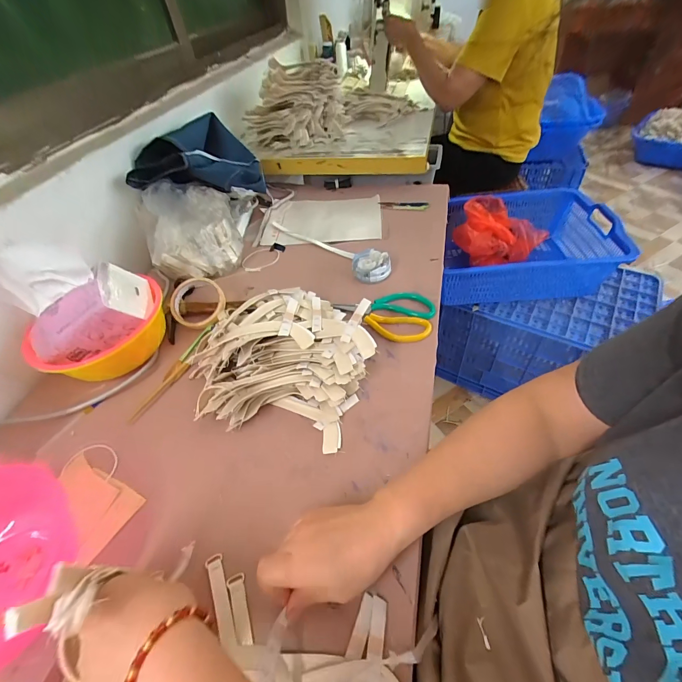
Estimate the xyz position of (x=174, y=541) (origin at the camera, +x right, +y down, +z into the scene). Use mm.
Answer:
(-181, 217, 370)

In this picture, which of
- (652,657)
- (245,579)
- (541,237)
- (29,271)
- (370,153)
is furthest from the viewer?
(541,237)

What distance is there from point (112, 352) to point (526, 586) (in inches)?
21.96

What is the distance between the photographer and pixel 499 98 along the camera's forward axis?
2.923ft

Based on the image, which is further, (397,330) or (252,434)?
(397,330)

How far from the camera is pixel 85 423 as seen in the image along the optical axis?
0.474 metres

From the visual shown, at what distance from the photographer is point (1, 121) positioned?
19.91 inches

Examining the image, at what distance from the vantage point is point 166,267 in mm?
608

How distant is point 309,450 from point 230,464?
10.0cm

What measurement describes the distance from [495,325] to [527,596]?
2.652 ft

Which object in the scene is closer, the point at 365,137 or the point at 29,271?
the point at 29,271

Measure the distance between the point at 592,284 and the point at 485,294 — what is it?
0.289 m

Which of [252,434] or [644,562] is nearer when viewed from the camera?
[644,562]

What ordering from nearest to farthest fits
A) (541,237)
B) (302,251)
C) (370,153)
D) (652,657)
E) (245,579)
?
(652,657) < (245,579) < (302,251) < (370,153) < (541,237)

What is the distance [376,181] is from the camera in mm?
840

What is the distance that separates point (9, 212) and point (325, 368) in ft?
1.602

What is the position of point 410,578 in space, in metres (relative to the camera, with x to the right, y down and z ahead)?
(0.068, 0.232, 0.333)

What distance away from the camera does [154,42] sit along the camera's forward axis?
914 millimetres

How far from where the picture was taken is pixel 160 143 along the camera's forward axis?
2.112ft

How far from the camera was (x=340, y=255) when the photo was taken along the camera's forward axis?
2.297 feet

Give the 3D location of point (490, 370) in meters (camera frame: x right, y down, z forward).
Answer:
(0.487, 0.095, 1.111)

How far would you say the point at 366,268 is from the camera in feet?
2.000
